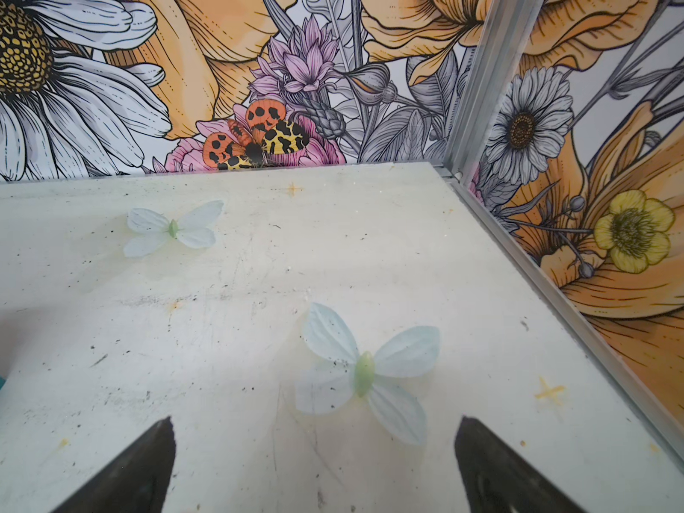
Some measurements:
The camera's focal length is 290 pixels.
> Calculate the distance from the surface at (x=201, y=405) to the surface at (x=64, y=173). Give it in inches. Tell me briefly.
Best guess: 16.5 inches.
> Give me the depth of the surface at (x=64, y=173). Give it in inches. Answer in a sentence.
The camera is 14.9 inches from the surface at (x=64, y=173).
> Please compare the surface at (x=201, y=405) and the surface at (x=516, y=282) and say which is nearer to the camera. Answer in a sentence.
The closer one is the surface at (x=201, y=405).
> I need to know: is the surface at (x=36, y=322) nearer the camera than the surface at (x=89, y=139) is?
yep
